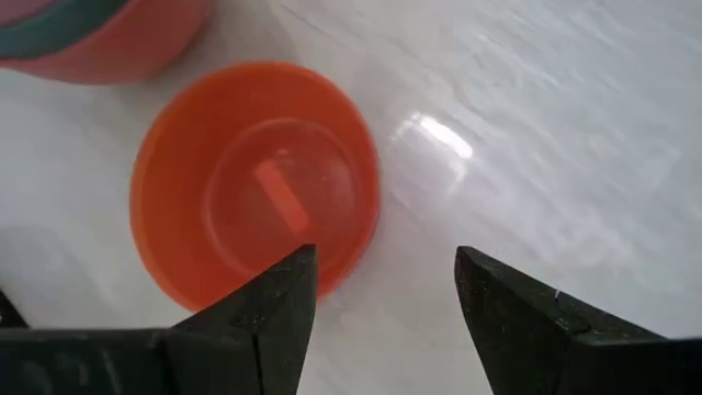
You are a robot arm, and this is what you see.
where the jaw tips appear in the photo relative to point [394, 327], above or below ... above
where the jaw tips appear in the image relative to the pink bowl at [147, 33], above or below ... below
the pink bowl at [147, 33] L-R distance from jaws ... left by 112 mm
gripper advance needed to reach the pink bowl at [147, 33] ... 93 mm
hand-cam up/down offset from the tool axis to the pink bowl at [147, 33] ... up by 71 mm
